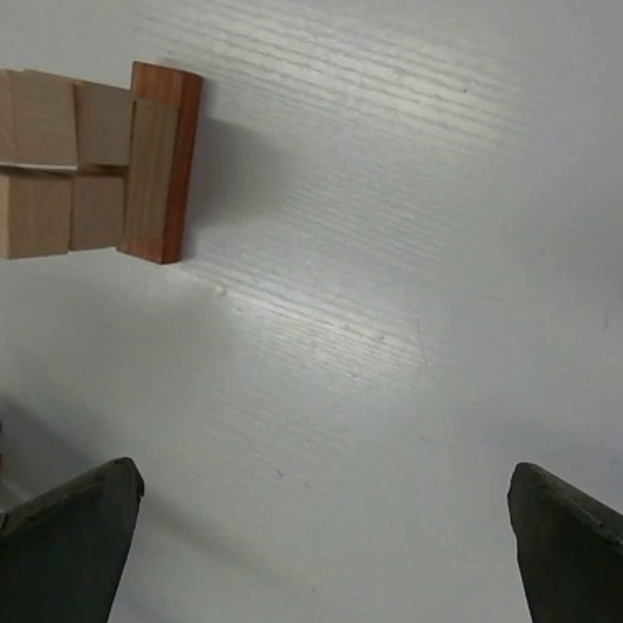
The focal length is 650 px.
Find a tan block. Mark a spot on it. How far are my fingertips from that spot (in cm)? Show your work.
Where the fingertips would meet: pixel (321, 475), depth ≈ 14.9 cm
Tan block: pixel (9, 211), depth ≈ 23.0 cm
Ahead = object depth − fingertip depth = 23.0 − 14.9 = 8.1 cm
Right of the fingertips ≈ -11.5 cm
Down from the fingertips ≈ -8.4 cm
Straight-line distance = √(ahead² + right² + down²) = √(8.1² + (-11.5)² + (-8.4)²) = 16.4 cm
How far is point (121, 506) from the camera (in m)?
0.139
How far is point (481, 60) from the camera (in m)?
0.255
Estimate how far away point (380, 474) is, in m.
0.322
